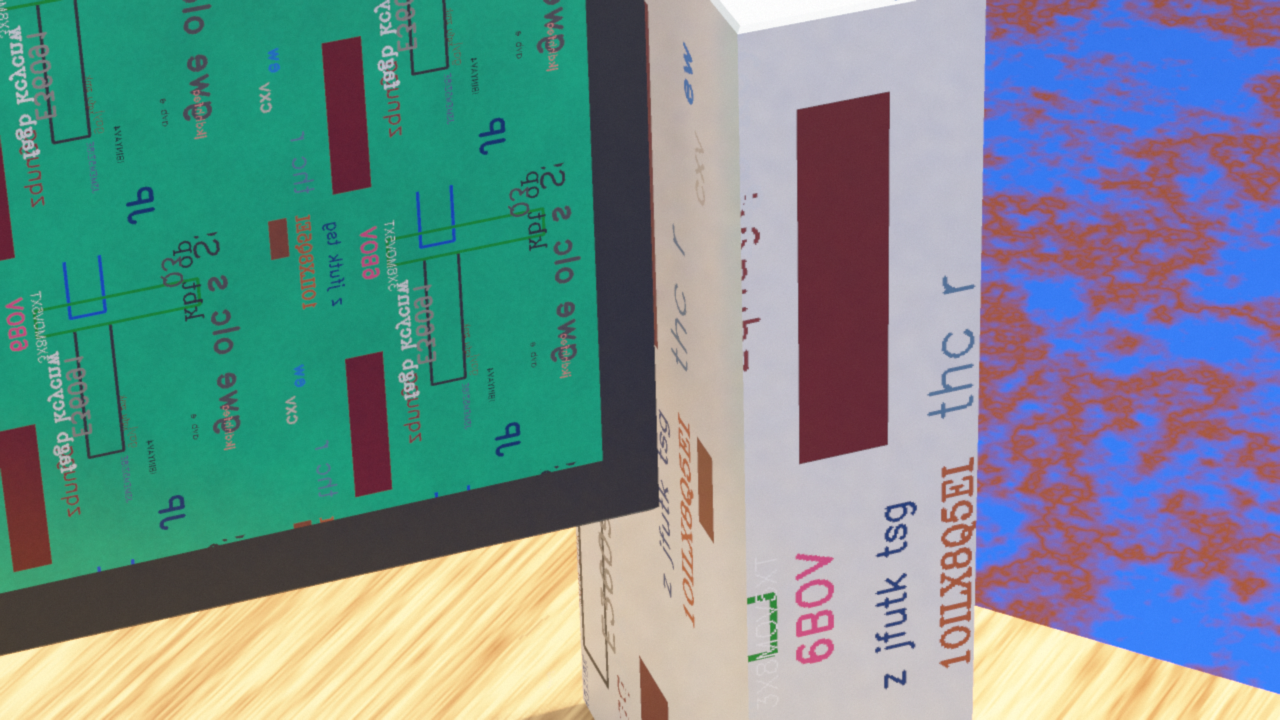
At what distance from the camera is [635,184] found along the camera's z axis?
24.31 inches

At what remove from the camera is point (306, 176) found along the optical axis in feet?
1.959

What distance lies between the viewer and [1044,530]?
94.16 inches

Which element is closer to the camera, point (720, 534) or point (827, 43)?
point (827, 43)

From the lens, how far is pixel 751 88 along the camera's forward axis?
60.2cm

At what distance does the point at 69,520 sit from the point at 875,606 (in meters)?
0.128

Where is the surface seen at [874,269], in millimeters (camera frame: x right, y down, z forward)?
(34, -13, 625)

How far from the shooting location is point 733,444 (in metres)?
0.639

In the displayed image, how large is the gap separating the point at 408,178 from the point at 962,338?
91mm

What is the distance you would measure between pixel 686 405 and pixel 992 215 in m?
2.047

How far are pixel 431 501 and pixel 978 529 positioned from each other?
1.777 metres

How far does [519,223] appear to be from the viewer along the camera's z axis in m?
0.613

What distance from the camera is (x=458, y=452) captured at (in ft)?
2.066

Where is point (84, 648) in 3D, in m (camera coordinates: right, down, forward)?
(-0.102, 0.053, 0.777)

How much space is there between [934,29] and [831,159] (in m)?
0.024

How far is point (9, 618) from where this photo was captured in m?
0.618

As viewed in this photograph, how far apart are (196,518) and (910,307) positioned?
0.360 ft

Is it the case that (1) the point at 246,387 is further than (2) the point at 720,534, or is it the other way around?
(2) the point at 720,534

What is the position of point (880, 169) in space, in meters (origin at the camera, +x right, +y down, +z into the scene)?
(0.035, -0.028, 0.617)

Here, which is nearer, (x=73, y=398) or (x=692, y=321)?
(x=73, y=398)

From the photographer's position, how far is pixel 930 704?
671 millimetres
